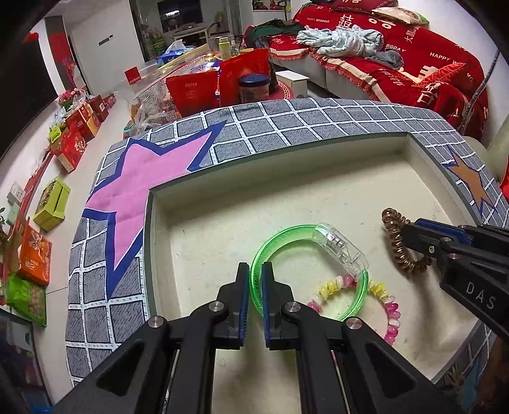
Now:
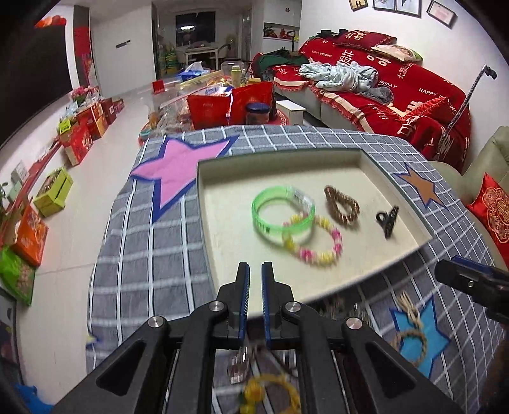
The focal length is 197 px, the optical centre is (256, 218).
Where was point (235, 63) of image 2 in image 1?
[222, 36]
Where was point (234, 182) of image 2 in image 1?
[217, 212]
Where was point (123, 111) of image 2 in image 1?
[115, 106]
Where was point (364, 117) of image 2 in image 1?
[377, 83]
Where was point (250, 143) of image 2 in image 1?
[242, 133]
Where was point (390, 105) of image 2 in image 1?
[401, 70]
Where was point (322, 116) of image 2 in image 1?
[327, 84]
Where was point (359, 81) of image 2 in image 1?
[365, 45]
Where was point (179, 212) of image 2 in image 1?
[138, 278]
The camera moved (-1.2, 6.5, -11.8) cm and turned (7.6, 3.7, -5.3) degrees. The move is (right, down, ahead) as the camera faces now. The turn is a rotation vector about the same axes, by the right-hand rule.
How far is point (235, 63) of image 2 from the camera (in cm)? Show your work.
In image 1: (222, 36)
Lens distortion: too large to triangulate
Depth ≈ 94.2 cm
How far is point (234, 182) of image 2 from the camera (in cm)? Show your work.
In image 1: (217, 212)
Lens distortion: small
Corrected for the turn = (217, 212) rotated by (-7.6, -3.7, 5.3) degrees = (203, 234)
Disparity in y = 234 - 182 = 52 px
Pixels from centre = 234 - 218 = 16 px
Depth = (focal length × move down - pixels from centre × move ahead) / disparity = (197 × 6.5 - 16 × (-11.8)) / 52 = (1280.5 - (-188.8)) / 52 = 1469.3 / 52 = 28.3 cm
